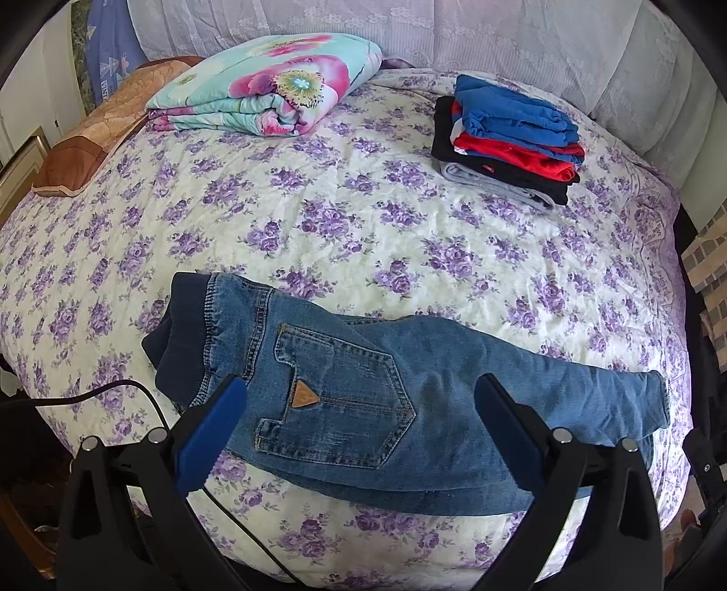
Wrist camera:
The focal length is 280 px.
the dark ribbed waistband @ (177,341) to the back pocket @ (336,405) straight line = 150 millimeters
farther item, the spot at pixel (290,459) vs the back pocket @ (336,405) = the back pocket @ (336,405)
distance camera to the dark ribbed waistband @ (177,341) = 204 millimeters
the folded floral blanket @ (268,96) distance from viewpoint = 352 millimeters
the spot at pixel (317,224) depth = 334 millimeters
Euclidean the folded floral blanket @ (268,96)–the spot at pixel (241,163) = 130 millimeters
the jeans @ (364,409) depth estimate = 224 millimeters
